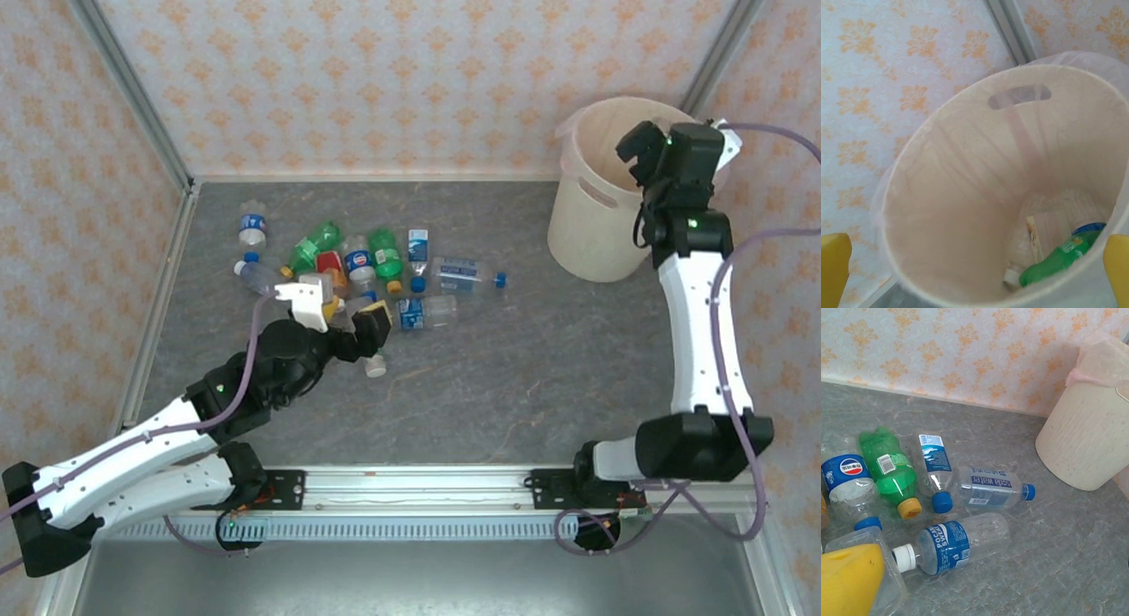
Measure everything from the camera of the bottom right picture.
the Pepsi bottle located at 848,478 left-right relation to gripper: left
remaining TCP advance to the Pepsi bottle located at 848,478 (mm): 211
